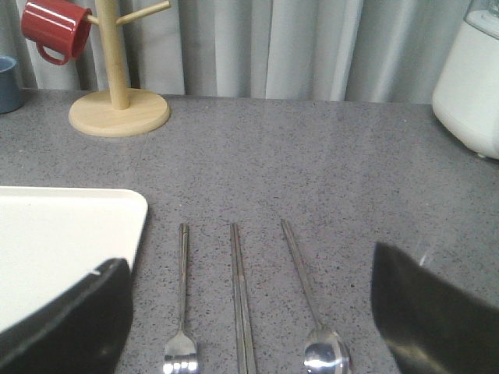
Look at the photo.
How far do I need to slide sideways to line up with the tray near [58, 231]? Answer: left by 197 mm
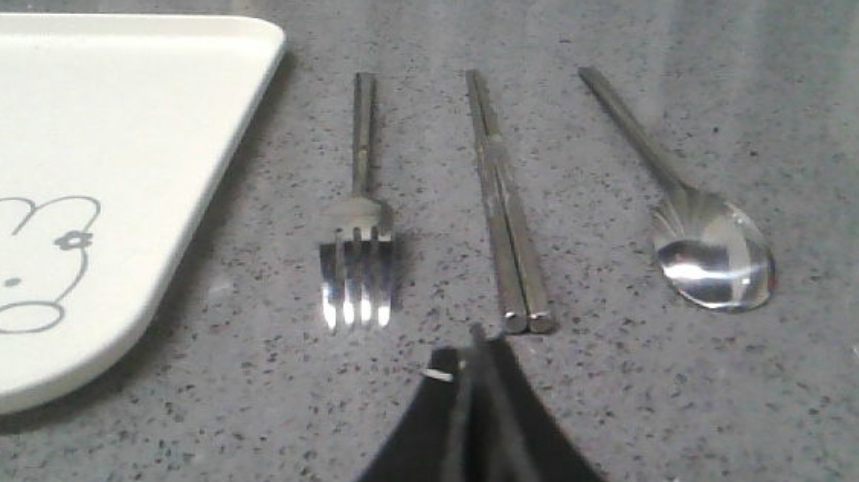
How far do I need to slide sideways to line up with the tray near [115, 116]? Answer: left by 153 mm
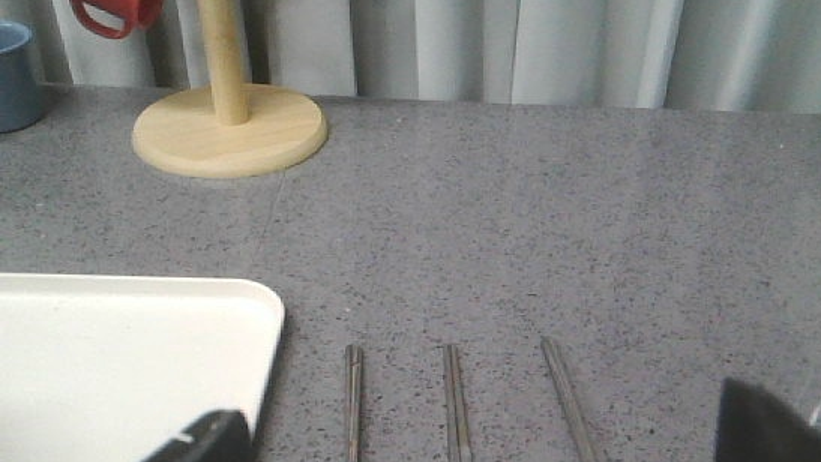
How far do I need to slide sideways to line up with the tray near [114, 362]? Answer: left by 195 mm
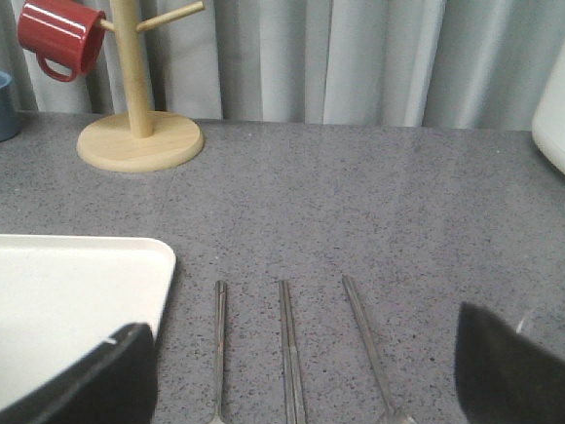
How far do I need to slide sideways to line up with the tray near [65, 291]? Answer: left by 195 mm
